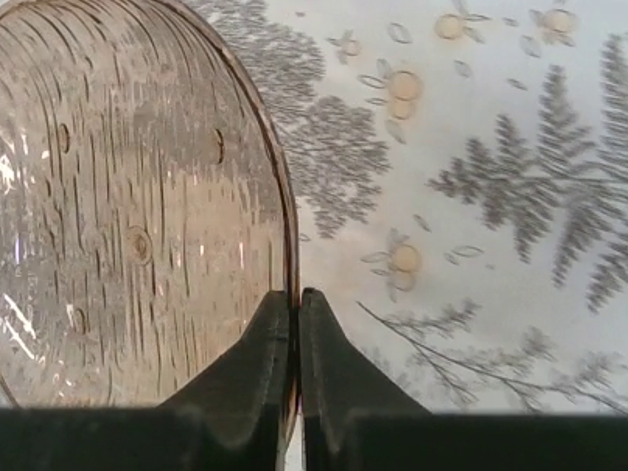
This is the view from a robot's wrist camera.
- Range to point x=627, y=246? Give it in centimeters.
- 18.6 centimeters.
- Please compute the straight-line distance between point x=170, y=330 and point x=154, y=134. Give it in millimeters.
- 56 millimeters.
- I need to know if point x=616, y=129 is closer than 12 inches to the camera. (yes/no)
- Yes.
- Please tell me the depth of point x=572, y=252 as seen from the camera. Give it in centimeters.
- 19.3 centimeters.
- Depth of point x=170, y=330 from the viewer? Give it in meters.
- 0.177 meters.
